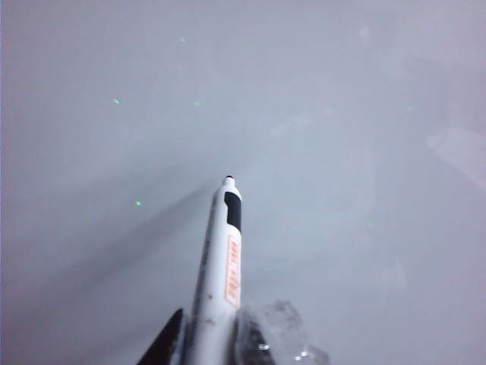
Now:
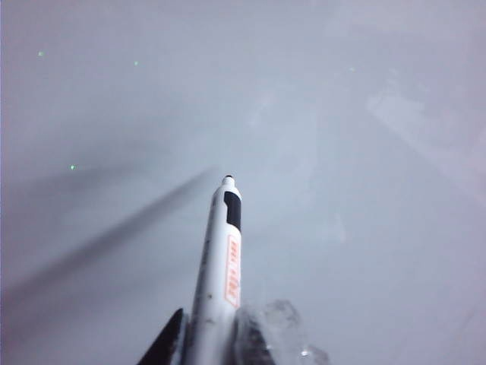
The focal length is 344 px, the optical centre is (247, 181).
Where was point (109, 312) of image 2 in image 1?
hidden
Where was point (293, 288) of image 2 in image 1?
[351, 339]
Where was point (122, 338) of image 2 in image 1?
out of view
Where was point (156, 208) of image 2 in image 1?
hidden
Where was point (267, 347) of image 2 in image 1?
moved
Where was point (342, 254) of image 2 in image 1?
[403, 307]
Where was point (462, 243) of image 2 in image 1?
out of view
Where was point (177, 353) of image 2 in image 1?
on the gripper
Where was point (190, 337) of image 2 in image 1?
on the gripper
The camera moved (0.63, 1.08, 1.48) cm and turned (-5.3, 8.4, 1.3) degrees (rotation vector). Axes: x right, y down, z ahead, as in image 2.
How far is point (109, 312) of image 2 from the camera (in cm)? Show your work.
Same point in image 1: hidden, so can't triangulate
Estimated depth ≈ 30.0 cm
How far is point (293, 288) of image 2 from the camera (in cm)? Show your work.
Same point in image 1: (351, 339)
Lens distortion: small
Without the rotation = (351, 339) rotated by (5.3, -8.4, -1.3) degrees = (298, 296)
Shift in y = 296 - 288 = 8 px, too small to triangulate
Estimated depth ≈ 28.8 cm
